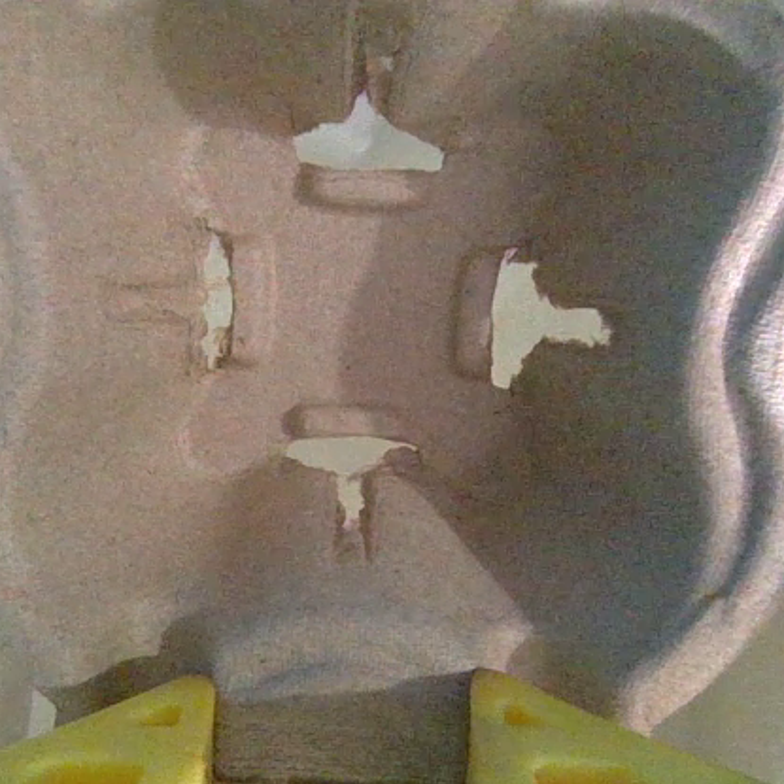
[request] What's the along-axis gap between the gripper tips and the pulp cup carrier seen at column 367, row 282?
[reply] 54 millimeters
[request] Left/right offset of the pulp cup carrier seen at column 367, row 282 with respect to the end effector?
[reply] 4 millimeters right
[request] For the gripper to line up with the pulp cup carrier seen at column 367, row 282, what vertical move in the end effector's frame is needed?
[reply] 42 millimeters up
